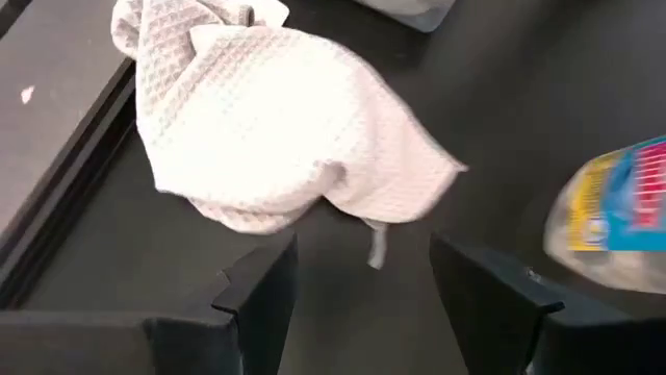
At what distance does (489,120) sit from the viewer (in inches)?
11.14

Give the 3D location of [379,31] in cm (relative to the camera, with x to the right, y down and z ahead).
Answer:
(3.8, -14.0, 29.5)

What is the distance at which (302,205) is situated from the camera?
0.821 ft

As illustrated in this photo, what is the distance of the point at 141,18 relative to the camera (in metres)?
0.23

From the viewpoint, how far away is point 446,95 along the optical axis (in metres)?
0.28

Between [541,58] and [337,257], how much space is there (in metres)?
0.25

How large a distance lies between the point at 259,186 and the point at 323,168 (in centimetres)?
4.5

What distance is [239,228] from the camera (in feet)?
0.83

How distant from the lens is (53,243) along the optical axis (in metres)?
0.25

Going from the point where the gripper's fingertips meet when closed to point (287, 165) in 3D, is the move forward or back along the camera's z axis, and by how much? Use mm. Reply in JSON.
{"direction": "forward", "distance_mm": 120}

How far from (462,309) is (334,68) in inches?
8.07

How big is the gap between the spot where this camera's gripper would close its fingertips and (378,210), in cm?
14.4

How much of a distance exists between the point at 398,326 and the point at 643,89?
0.30m

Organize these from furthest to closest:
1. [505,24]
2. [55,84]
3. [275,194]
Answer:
1. [505,24]
2. [55,84]
3. [275,194]

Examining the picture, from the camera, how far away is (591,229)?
21.1 cm

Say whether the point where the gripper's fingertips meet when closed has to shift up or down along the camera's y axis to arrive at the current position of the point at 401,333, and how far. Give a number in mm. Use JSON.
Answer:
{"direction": "down", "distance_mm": 85}

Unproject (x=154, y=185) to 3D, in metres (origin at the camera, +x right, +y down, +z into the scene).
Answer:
(-0.141, -0.005, 0.261)

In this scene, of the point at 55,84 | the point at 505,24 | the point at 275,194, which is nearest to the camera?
the point at 275,194

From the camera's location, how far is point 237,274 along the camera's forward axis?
7.4cm

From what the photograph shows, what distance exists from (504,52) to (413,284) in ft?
0.71

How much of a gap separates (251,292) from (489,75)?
29.6 centimetres

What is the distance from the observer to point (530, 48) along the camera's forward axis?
297 millimetres

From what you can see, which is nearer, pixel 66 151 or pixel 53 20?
pixel 66 151

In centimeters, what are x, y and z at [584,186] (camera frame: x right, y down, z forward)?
(17.4, -0.4, 23.4)

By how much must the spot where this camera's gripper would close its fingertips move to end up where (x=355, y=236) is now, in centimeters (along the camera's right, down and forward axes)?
(0.5, 1.5, 15.1)

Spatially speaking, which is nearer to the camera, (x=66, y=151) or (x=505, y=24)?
(x=66, y=151)

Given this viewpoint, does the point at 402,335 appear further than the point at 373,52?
No
